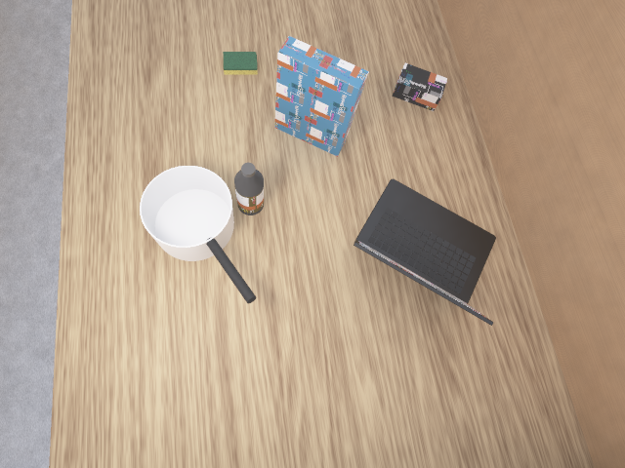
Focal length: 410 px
Depth to the pot at (192, 217), please.
Options: 147.0 cm | 103.0 cm
103.0 cm
Let me know the depth of the laptop at (427, 244).
Options: 170.0 cm | 106.7 cm | 270.9 cm
106.7 cm
Tell me which of point (474, 154) and the box at (316, 95) sits nearer to the lens.
Options: the box at (316, 95) | point (474, 154)
the box at (316, 95)
Calculate the distance from the laptop at (427, 244) to point (474, 154).
Options: 131.3 cm | 33.3 cm | 260.6 cm | 66.2 cm
33.3 cm
I'm checking: the bottle at (249, 189) further than 160 cm from the camera?
Options: No | Yes
No
quick q: point (467, 293) farther from cam than point (436, 99)?
Options: No | Yes
No
Please determine how far apart the box at (316, 95) and the bottle at (249, 189) are.
Options: 27.1 cm | 55.8 cm | 115.1 cm | 237.6 cm
27.1 cm
